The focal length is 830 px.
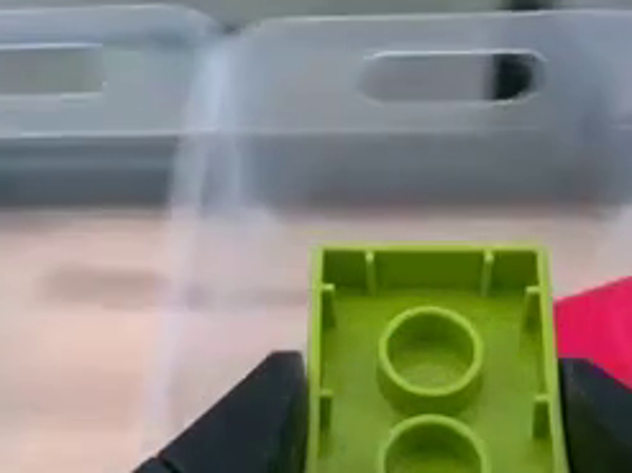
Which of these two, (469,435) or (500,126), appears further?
(500,126)

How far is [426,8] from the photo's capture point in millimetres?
2008

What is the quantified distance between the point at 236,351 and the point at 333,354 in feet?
0.554

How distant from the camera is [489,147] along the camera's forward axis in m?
0.286

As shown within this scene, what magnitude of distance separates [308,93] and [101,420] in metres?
0.121

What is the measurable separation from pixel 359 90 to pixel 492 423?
185 millimetres

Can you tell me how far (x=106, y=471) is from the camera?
0.244m

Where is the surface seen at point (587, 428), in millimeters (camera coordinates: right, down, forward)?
(29, 20, 86)

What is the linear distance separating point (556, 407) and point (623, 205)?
223 mm

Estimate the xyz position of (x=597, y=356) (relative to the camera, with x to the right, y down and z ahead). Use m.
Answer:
(0.075, 0.032, 0.218)

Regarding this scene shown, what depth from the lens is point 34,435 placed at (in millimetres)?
254

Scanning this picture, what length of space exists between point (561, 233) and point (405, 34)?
0.094 m

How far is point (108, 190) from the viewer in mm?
308

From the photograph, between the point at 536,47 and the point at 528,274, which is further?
the point at 536,47

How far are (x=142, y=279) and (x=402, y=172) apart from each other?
10.0 cm

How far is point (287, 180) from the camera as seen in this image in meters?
0.301

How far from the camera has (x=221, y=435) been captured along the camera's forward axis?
0.080 metres

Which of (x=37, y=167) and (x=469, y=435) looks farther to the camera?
(x=37, y=167)

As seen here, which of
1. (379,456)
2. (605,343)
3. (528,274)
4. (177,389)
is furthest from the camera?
(177,389)

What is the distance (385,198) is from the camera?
30.6 centimetres

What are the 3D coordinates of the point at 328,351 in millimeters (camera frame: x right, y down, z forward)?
(2, 15, 109)

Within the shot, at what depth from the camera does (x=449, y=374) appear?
0.344 ft

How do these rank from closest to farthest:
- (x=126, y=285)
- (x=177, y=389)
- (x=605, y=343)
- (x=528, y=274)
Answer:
(x=528, y=274) < (x=605, y=343) < (x=177, y=389) < (x=126, y=285)
